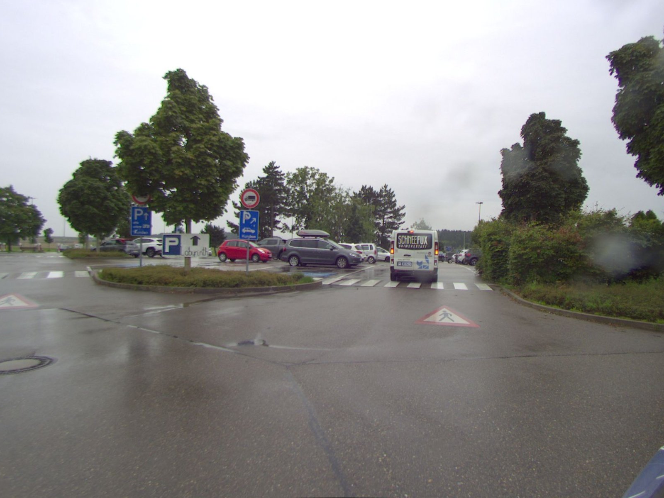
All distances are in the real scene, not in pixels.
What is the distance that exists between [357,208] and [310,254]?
3394 centimetres

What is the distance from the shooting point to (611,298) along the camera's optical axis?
8193 millimetres

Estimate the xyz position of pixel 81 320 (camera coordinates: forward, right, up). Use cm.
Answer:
(758, -452, -124)

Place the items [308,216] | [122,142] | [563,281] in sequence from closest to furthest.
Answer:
[563,281]
[122,142]
[308,216]

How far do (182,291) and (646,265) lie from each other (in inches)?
554

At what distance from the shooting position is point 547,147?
17497 millimetres

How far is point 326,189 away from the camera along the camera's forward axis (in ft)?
234

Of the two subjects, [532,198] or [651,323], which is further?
[532,198]

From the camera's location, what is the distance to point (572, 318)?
787cm

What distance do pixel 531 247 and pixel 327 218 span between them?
49201mm

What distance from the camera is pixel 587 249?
11646mm

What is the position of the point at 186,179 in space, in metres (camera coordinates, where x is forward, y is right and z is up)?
(12.38, -4.33, 1.98)

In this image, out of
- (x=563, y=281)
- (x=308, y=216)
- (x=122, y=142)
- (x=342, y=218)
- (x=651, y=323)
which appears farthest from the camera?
(x=308, y=216)

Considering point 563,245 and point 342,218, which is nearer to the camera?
point 563,245

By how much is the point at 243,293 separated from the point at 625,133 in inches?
401

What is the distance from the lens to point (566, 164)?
17.1m

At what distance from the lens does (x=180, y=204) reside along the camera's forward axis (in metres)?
12.4

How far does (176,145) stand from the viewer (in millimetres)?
11829

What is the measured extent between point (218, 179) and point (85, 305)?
18.7ft

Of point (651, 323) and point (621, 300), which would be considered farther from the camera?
point (621, 300)

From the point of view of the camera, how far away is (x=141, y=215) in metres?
13.3

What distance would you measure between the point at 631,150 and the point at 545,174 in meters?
7.47

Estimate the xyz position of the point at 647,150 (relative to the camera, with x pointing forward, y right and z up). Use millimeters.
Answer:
(8997, 7043, 2132)
